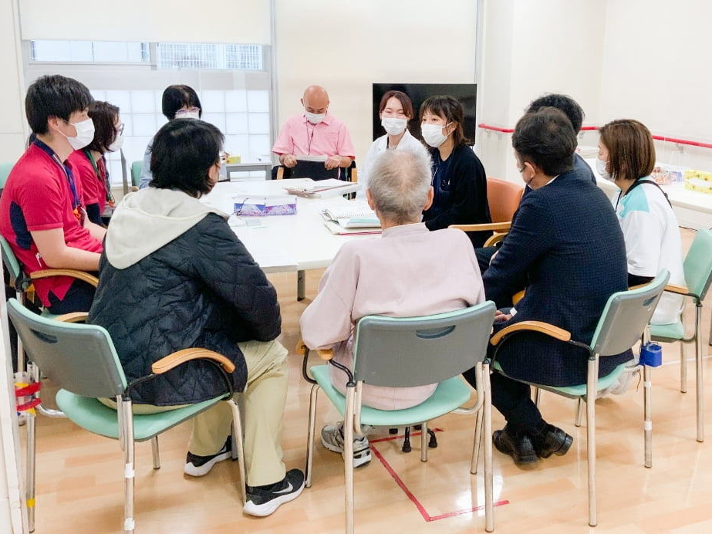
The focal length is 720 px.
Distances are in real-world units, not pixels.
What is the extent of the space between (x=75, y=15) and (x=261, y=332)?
415 cm

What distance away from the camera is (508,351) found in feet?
7.96

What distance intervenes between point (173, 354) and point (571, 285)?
1.27 metres

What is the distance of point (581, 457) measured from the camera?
9.02 ft

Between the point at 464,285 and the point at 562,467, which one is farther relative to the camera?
the point at 562,467

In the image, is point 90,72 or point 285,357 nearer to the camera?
point 285,357

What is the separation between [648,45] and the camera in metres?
6.40

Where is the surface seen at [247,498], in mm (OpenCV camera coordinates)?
(-361, 770, 2377)

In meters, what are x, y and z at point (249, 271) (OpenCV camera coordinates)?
(-0.32, 0.01, 2.12)

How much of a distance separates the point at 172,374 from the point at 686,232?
5392 mm

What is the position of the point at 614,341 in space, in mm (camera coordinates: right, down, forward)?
(821, 237, 2276)

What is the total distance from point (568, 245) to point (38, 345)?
1615mm

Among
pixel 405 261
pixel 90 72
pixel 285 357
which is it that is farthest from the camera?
pixel 90 72

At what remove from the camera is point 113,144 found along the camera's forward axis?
3689 mm

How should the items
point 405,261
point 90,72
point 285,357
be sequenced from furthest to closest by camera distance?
point 90,72 > point 285,357 > point 405,261

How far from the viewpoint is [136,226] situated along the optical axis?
6.74 feet

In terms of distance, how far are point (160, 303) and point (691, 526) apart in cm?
183

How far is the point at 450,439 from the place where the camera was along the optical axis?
287cm

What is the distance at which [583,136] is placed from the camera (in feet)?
23.0

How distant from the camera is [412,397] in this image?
2137 millimetres

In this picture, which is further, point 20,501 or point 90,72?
point 90,72

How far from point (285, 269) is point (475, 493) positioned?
3.43 ft

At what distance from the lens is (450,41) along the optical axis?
22.0 ft
